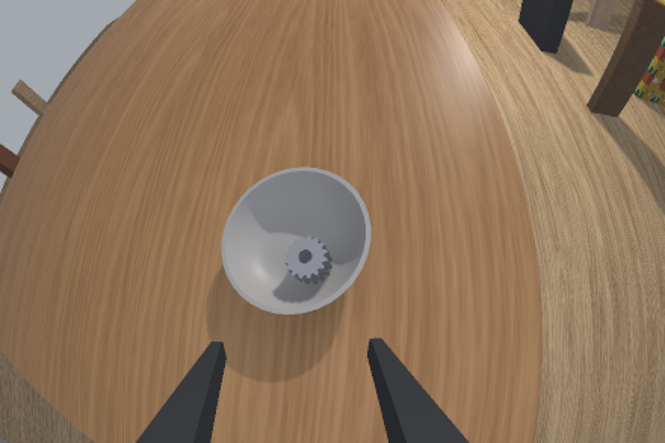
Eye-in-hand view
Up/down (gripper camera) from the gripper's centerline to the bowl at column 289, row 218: up
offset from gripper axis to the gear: right 0.2 inches, up 0.6 inches
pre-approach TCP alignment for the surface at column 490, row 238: right 5.1 inches, up 1.2 inches
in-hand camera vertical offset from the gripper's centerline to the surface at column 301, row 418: down 2.8 inches
